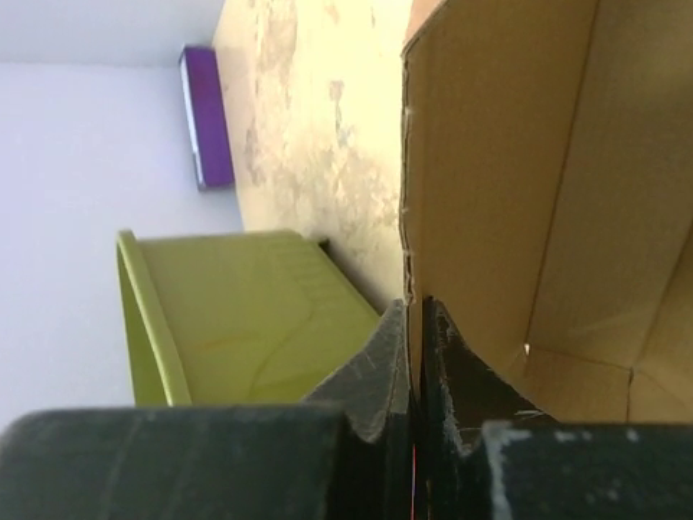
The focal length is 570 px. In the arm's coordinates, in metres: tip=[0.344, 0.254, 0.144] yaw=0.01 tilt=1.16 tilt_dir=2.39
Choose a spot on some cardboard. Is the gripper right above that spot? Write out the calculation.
Cardboard: at (638, 206)
Spot straight below the gripper: (691, 263)
Gap right in the image ≈ -0.015 m
Gap up in the image ≈ 0.020 m
Image right, in the arm's axes = (cos(yaw), sin(yaw)) = (cos(0.01), sin(0.01)) = (1.000, 0.010)
Image up, in the arm's axes = (-sin(yaw), cos(yaw)) = (-0.010, 1.000)
Move = gap right × image right + gap up × image up = -0.015 × (1.000, 0.010) + 0.020 × (-0.010, 1.000) = (-0.015, 0.020) m
Target = tip + move = (0.344, 0.254) + (-0.015, 0.020) = (0.329, 0.274) m
Distance to move = √((-0.015)² + 0.020²) = 0.025 m
Lined up (within 0.02 m)? 0.025 ≥ 0.02, so no
